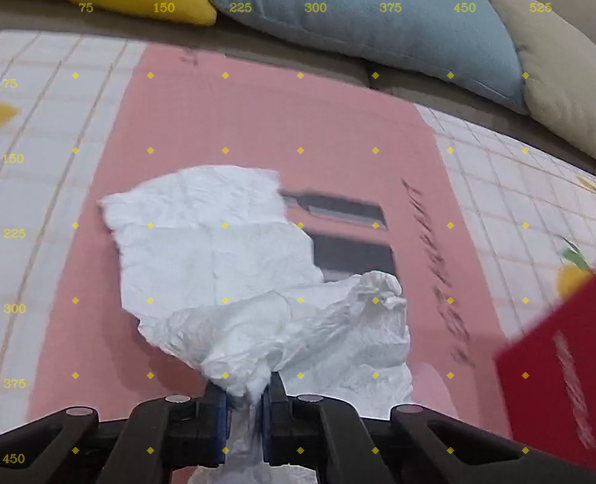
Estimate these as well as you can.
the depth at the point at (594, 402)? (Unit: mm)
196 millimeters

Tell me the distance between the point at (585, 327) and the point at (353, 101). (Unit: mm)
309 millimeters

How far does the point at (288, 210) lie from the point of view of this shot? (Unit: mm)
312 millimeters

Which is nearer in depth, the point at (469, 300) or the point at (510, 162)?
The point at (469, 300)

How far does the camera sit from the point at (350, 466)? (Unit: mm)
72 millimeters

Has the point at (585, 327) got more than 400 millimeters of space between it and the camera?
No

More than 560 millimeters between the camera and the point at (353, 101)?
No

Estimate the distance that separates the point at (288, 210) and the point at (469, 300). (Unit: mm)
146 millimeters

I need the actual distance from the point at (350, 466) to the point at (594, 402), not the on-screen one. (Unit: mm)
201 millimeters

